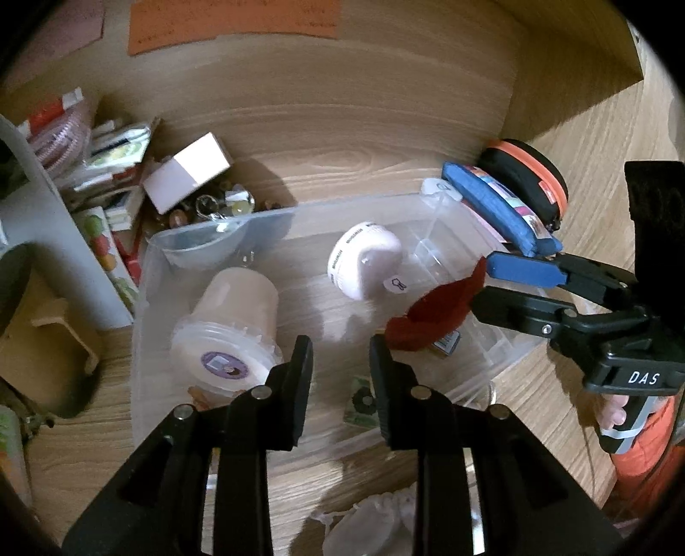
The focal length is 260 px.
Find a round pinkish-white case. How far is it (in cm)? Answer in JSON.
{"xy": [366, 262], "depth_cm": 18.8}
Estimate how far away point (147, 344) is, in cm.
10.4
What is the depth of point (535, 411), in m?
0.16
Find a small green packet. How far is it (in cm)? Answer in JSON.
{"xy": [362, 400], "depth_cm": 15.6}
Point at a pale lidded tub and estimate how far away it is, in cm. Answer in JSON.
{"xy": [231, 329], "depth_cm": 11.9}
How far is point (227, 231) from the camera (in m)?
0.18
